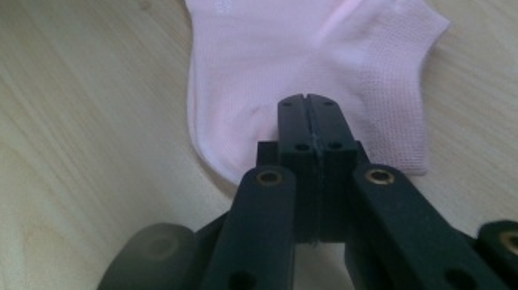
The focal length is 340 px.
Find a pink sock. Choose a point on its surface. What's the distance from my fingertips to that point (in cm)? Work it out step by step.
Where the fingertips would meet: at (302, 122), depth ~ 11.2 cm
Pink sock: at (305, 31), depth ~ 12.8 cm
Forward = object depth - fingertip depth = 12.8 - 11.2 = 1.6 cm
Right of the fingertips ~ 0.2 cm
Down from the fingertips ~ -3.3 cm
Distance = sqrt(forward**2 + right**2 + down**2) = sqrt(1.6**2 + 0.2**2 + (-3.3)**2) = 3.7 cm
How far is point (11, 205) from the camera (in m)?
0.112
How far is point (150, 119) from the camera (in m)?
0.126
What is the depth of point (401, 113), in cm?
9.7
